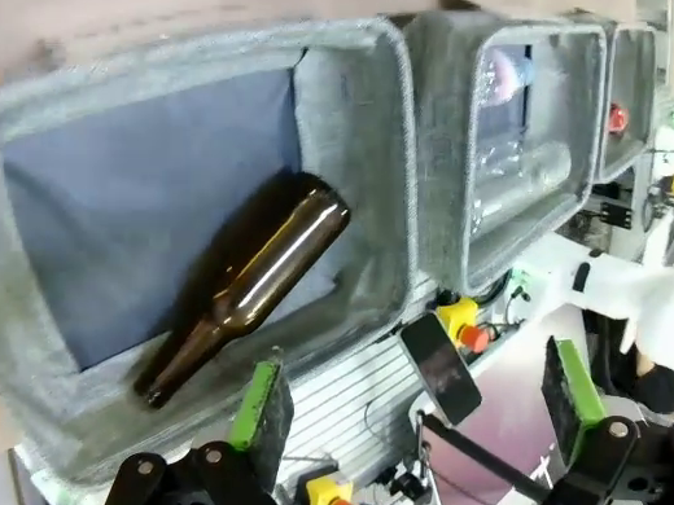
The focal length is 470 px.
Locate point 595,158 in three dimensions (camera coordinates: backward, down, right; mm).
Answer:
(-511, -113, 318)

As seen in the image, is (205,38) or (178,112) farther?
(178,112)

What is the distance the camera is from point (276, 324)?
0.374 m

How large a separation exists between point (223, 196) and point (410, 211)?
0.431ft

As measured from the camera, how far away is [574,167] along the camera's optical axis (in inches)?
20.89

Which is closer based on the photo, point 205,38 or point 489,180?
point 205,38

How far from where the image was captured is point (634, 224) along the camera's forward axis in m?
1.795

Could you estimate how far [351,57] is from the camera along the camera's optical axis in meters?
0.308

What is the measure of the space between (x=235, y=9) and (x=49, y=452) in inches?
11.96

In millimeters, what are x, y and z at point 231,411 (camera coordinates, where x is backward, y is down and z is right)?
(-303, 108, -72)

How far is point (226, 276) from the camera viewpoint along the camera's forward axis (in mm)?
312

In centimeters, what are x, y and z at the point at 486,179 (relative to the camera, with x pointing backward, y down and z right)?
(-48.1, -7.8, 16.0)

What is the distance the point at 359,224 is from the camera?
38.2 centimetres

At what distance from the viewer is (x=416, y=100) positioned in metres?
0.337

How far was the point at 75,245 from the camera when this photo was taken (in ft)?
0.860

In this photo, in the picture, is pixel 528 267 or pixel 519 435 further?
pixel 519 435

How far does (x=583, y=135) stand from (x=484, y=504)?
86.8cm

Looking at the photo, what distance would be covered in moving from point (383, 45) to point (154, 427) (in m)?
0.292

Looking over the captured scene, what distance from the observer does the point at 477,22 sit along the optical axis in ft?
1.039

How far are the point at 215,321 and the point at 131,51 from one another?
0.186 m

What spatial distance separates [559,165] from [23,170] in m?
0.545

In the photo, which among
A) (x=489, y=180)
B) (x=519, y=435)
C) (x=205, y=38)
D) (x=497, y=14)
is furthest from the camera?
(x=519, y=435)

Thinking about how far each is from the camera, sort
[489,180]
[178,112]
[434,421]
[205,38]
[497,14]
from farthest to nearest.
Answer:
[434,421], [489,180], [497,14], [178,112], [205,38]
